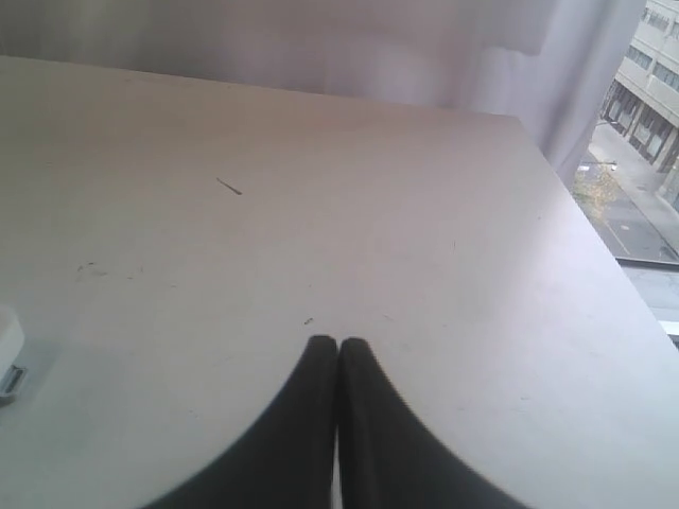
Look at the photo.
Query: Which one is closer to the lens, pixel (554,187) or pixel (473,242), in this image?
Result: Pixel (473,242).
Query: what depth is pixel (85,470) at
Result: 248mm.
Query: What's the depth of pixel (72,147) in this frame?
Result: 493mm.
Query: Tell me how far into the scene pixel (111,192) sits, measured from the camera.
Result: 439mm.
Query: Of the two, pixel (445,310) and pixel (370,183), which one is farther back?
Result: Pixel (370,183).
